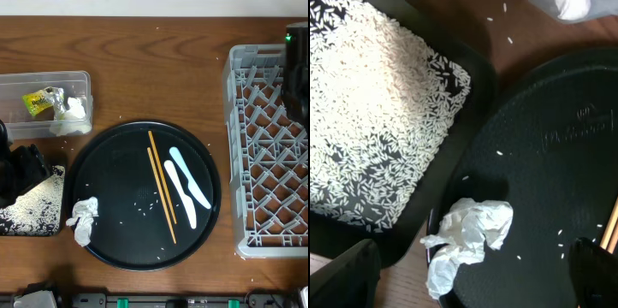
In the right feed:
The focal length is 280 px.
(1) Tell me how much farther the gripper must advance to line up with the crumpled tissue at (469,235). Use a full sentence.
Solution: The forward distance from the fingertips along the approach axis to the crumpled tissue at (469,235) is 4 inches.
